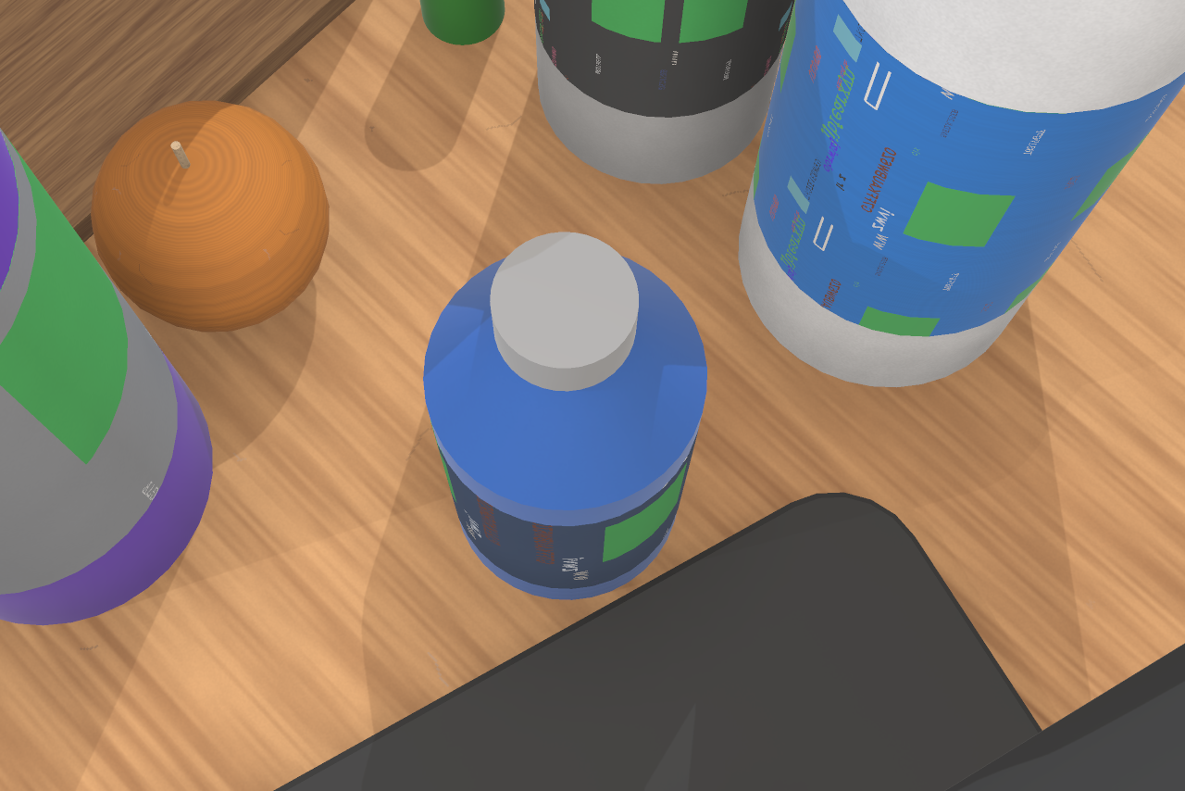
Give me the range from the camera to pixel [1101, 770].
A) 14.6 cm
B) 26.4 cm
A) 14.6 cm
If I'm looking through this camera, how far away is the bottle at [566, 413]?
A) 29.9 cm
B) 17.8 cm
A) 29.9 cm
Based on this photo, what's the distance between the bottle at [566, 413] and pixel [592, 524]?
A) 8.3 cm
B) 3.9 cm
B) 3.9 cm
Pixel [1020, 265] is less than 20 cm from camera, true?
A) Yes
B) No
B) No
Tell me the distance between pixel [1020, 265] and pixel [1101, 770].
A) 15.2 cm
B) 50.1 cm
C) 22.6 cm
D) 33.6 cm
C) 22.6 cm
In the actual world, pixel [552, 366] is how far from pixel [649, 221]?
A) 6.7 cm
B) 17.2 cm
C) 10.8 cm
D) 4.2 cm
B) 17.2 cm
what is distance of pixel [649, 221] to the camera
A) 76.9 cm
B) 25.7 cm
C) 44.4 cm
C) 44.4 cm
Does the camera see pixel [592, 524] at a greater distance than pixel [552, 366]?
A) Yes
B) No
A) Yes
